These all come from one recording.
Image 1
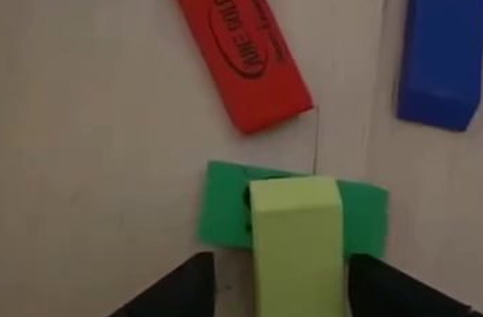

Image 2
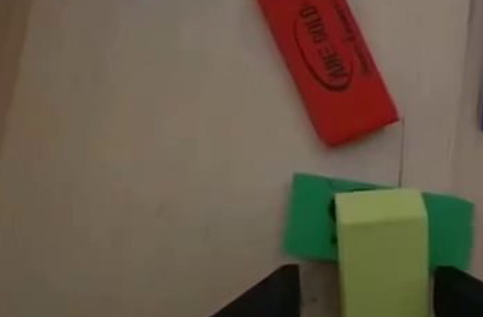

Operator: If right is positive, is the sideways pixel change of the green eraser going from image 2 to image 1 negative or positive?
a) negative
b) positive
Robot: a
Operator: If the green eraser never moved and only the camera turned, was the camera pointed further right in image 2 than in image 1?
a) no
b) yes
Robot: a
